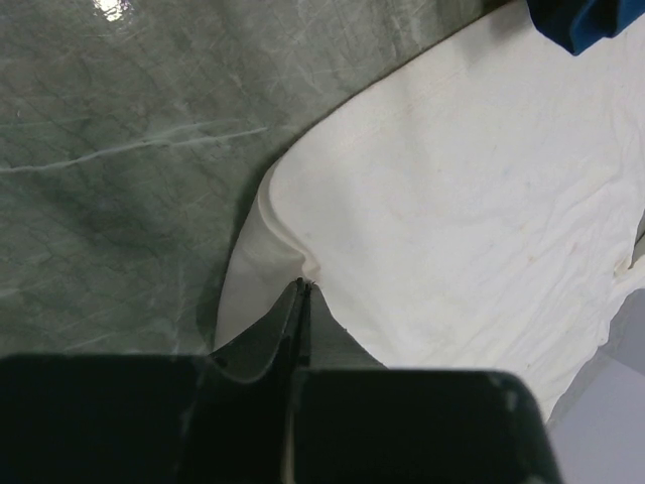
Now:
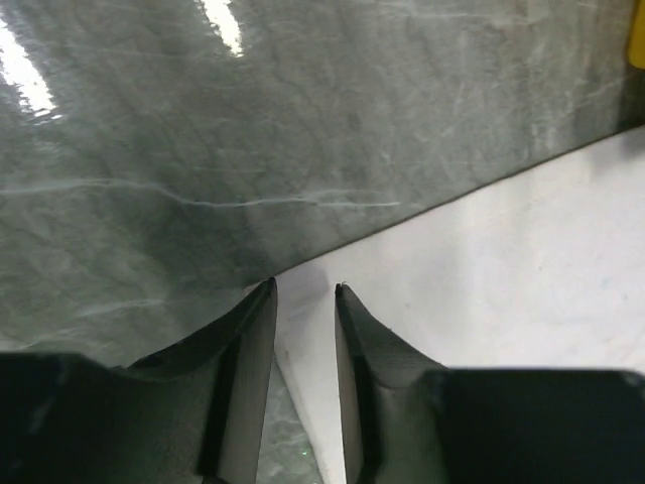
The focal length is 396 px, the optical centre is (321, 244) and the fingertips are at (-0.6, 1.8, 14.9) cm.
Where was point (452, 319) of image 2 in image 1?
[360, 239]
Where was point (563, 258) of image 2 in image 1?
[459, 156]
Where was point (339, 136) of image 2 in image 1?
[168, 62]
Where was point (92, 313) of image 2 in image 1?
out of view
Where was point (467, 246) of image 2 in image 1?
[355, 161]
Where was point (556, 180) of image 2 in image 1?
[433, 75]
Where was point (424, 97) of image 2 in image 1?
[260, 1]
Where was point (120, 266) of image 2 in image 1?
out of view
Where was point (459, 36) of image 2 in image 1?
out of view
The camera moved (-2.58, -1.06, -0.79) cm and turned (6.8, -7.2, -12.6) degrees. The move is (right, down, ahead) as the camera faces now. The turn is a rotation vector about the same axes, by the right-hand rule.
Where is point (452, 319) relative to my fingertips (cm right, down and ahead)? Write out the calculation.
In image 1: (360, 239)
Lens distortion: small
With the camera's turn undone = (360, 239) rotated by (-6.8, 7.2, 12.6) degrees = (406, 301)
Disparity in x = 406 - 452 = -46 px
Pixels from centre = 406 - 321 = 85 px
Depth = (focal length * move right - pixels from centre * move ahead) / disparity = (396 * (-2.58) - 85 * (-0.79)) / (-46) = (-1021.68 - (-67.15)) / (-46) = -954.53 / (-46) = 20.8 cm
Right of the camera = (x - centre x) * depth / focal length = (452 - 321) * 20.8 / 396 = 6.9 cm
Down from the camera = (y - centre y) * depth / focal length = (319 - 244) * 20.8 / 396 = 3.9 cm
Offset = (right, down, depth) - fingertips = (6.9, 3.9, 20.8) - (-0.6, 1.8, 14.9) = (7.5, 2.1, 5.9) cm
If I closed now, would that point be between the fingertips? no
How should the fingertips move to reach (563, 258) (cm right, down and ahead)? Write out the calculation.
In image 1: (459, 156)
Lens distortion: small, but the point shifts too little to triangulate reliably
Estimated depth ~ 22.7 cm
Right of the camera ~ 14.1 cm
Down from the camera ~ 0.8 cm
Offset = (right, down, depth) - fingertips = (14.1, 0.8, 22.7) - (-0.6, 1.8, 14.9) = (14.7, -1.0, 7.8) cm
If I closed now, would that point be between the fingertips? no
